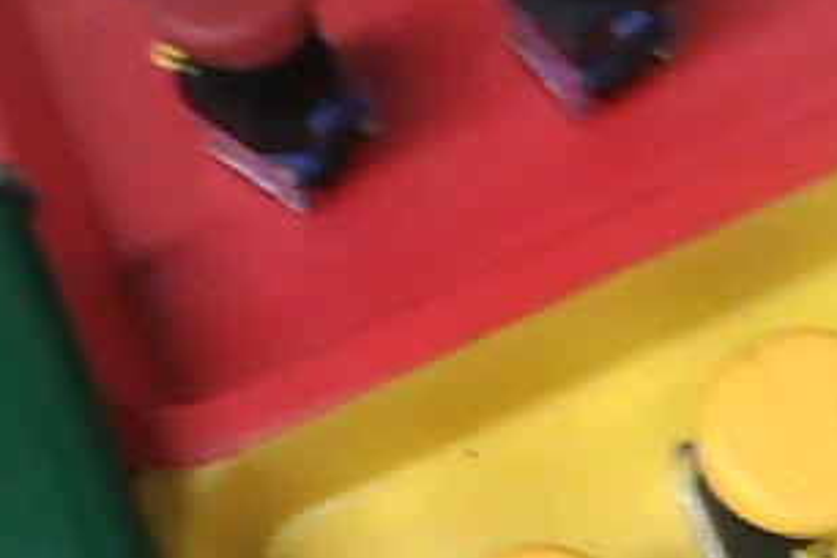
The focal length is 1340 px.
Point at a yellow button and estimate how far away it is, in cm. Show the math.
Position in the image: (805, 439)
Edges: (805, 329), (805, 537)
Size in the image = 537 - 329 = 208 px
Physical size ≈ 3.7 cm
Distance = focal length * physical size / size in the image = 1340 * 3.7 / 208 = 23.8 cm
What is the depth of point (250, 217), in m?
0.334
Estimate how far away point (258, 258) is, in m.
0.331
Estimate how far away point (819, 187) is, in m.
0.293
